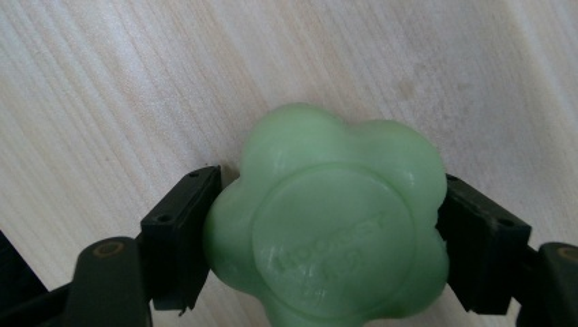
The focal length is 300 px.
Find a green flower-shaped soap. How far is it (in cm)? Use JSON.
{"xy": [330, 225], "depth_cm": 5.8}
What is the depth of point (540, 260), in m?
0.061
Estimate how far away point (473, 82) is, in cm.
9.5
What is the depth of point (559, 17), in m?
0.091
